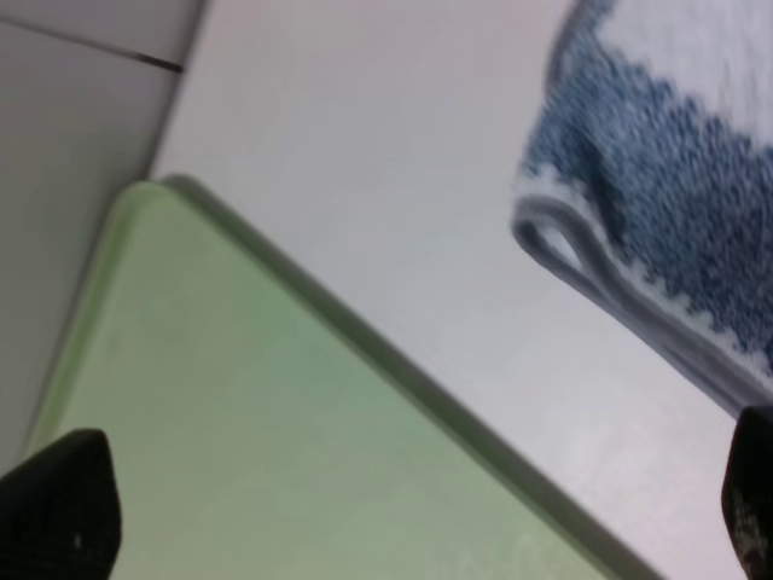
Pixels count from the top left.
Before grasping, in my camera's picture, do I need to go up or down to point straight at the towel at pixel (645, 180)? Answer in JSON. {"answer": "up"}
Determine the axial distance between the fingertips and the towel. (Unit: millimeters) Roughly is fine. Answer in JSON. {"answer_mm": 94}
Does the towel lie on the left-hand or right-hand side of the gripper? Answer in JSON. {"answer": "right"}
